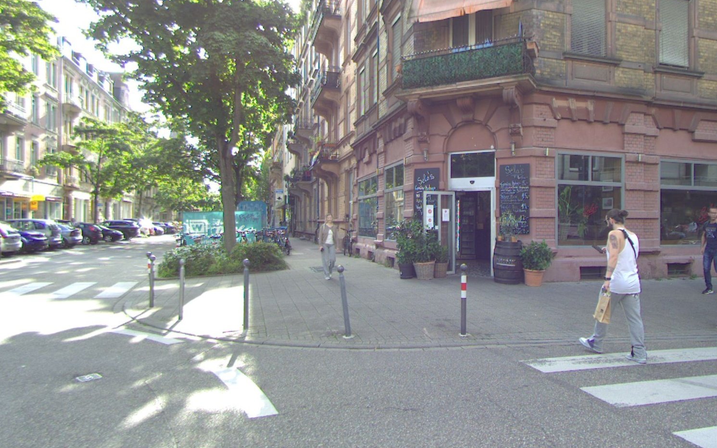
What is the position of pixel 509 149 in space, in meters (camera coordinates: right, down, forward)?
(3.64, -1.73, 11.12)

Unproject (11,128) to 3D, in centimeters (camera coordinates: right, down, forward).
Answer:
(-2341, -622, 3356)

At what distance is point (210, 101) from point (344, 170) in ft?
26.5

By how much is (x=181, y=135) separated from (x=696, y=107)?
107 ft

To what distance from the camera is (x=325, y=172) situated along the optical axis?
25.3 m

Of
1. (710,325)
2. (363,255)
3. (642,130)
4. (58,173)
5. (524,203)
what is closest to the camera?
(710,325)

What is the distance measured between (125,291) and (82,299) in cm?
132

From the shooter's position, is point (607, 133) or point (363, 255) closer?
point (607, 133)

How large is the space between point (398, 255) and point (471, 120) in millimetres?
3776

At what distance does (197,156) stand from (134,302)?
93.6 ft

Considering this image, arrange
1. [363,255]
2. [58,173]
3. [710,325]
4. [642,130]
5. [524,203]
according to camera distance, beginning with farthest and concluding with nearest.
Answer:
[58,173] > [363,255] > [642,130] > [524,203] > [710,325]

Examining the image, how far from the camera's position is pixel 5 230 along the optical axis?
2097cm

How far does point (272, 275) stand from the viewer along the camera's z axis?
1274 centimetres

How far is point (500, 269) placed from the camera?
10.6 metres

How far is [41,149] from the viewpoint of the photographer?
130 feet

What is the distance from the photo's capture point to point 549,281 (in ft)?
35.1

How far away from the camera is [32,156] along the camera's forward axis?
38.3 metres

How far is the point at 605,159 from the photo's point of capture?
12.1 metres

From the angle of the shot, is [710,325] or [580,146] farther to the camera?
[580,146]

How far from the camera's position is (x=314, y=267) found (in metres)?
14.4

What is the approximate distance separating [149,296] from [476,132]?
27.5 ft

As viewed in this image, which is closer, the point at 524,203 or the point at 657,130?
the point at 524,203

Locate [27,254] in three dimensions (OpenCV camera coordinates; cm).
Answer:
(-1446, 126, 2181)
